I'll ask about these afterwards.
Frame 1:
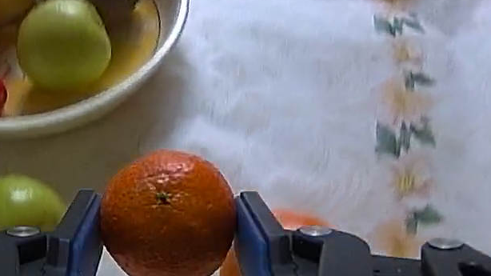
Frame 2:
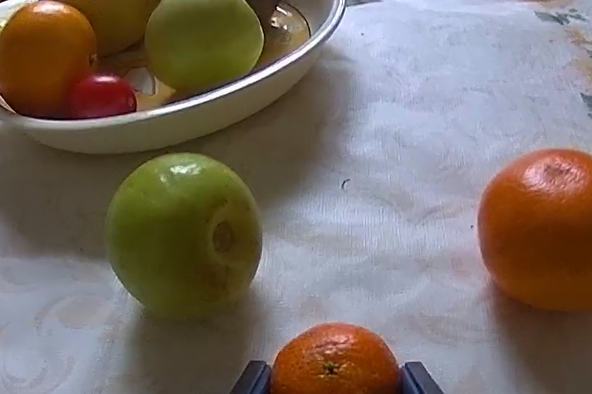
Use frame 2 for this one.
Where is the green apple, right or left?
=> Left
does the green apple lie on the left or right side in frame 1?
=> Left
